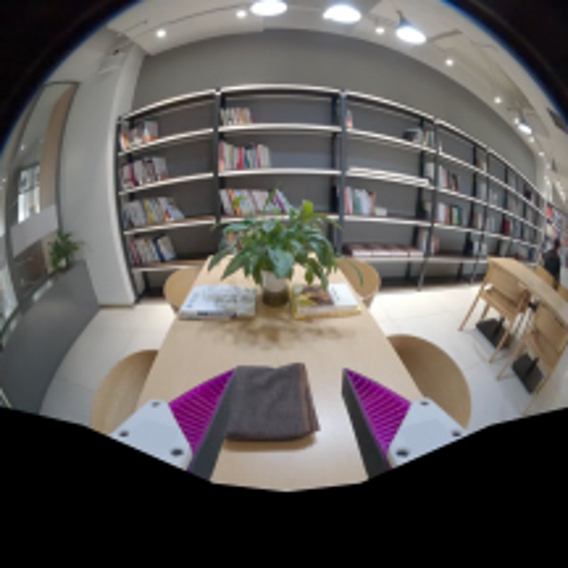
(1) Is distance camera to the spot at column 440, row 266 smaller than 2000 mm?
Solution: No
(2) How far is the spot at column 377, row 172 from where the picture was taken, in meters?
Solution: 1.829 m
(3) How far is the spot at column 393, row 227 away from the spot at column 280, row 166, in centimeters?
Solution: 145.0 cm
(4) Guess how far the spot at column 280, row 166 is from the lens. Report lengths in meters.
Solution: 2.002 m
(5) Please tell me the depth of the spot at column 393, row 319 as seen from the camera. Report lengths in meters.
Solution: 2.003 m
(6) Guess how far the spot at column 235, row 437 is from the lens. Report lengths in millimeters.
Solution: 369 mm
